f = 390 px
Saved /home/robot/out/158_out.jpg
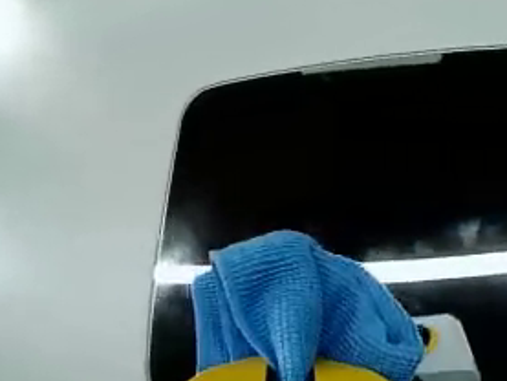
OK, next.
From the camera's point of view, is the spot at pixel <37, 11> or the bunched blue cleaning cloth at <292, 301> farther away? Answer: The spot at pixel <37, 11>.
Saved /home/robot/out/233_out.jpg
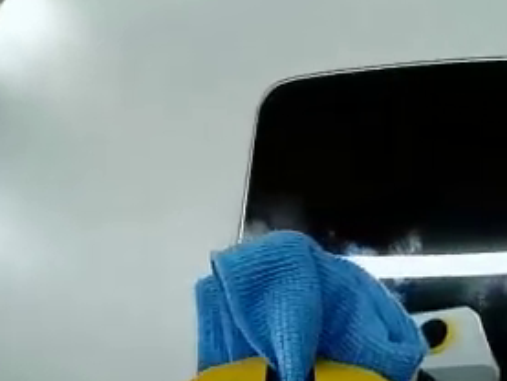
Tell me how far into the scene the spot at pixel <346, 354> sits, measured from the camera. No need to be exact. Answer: Approximately 10 cm.
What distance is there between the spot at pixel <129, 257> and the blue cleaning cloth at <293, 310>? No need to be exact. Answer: Approximately 12 cm.
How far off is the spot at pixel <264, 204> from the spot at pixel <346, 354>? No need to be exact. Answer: Approximately 8 cm.
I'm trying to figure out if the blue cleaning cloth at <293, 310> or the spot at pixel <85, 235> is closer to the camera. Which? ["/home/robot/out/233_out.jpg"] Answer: The blue cleaning cloth at <293, 310>.
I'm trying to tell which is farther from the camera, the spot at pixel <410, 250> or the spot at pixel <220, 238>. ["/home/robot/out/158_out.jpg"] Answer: The spot at pixel <220, 238>.
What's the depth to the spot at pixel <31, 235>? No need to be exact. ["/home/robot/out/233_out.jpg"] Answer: Approximately 24 cm.
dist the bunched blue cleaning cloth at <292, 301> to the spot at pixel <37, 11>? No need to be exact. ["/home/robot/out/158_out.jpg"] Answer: Approximately 49 cm.
